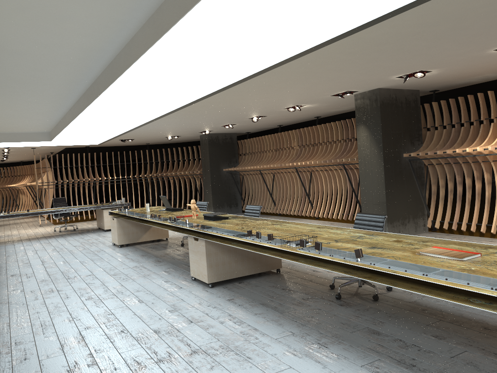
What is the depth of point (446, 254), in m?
3.03
